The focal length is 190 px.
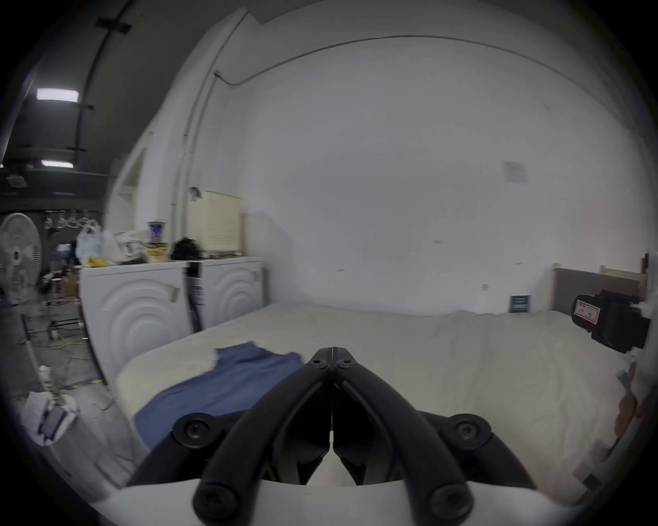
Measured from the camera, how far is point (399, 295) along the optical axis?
120.1 cm

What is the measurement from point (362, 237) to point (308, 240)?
400 mm

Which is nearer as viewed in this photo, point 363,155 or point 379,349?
point 379,349

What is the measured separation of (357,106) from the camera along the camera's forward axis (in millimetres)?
1210

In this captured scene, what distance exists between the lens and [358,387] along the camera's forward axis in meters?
0.064

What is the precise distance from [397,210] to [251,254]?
124.9 cm

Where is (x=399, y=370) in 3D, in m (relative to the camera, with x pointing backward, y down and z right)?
(-0.533, 0.338, 0.221)

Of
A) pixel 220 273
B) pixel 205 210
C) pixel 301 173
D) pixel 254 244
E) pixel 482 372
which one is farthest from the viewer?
pixel 254 244

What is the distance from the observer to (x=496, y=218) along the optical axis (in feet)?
3.077

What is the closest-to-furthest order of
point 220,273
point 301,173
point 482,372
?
point 482,372 < point 220,273 < point 301,173

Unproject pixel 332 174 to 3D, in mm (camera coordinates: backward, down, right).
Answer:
(-1325, -652, 20)

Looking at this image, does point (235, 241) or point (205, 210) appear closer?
point (205, 210)

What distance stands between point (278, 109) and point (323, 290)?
1763mm

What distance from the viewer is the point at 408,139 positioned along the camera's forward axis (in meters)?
1.110

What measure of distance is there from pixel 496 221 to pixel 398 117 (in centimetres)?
99.4

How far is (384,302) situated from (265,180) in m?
1.378

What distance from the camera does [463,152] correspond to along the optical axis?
979mm

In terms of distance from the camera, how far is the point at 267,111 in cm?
152.1

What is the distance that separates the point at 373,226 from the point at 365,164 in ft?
1.464

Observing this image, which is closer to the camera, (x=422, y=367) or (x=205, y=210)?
(x=422, y=367)

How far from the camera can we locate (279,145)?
1.482 metres

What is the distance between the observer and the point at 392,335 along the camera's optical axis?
80.5 centimetres

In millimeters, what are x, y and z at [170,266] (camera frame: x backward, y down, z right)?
(-740, 12, -766)
